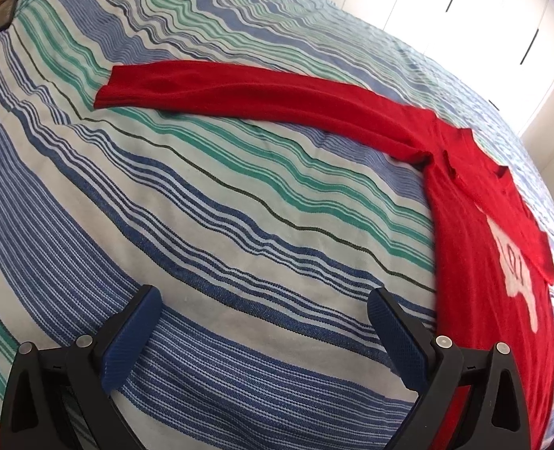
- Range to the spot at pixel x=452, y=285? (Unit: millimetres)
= 129
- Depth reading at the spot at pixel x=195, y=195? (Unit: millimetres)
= 124
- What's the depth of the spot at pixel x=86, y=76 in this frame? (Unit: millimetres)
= 155
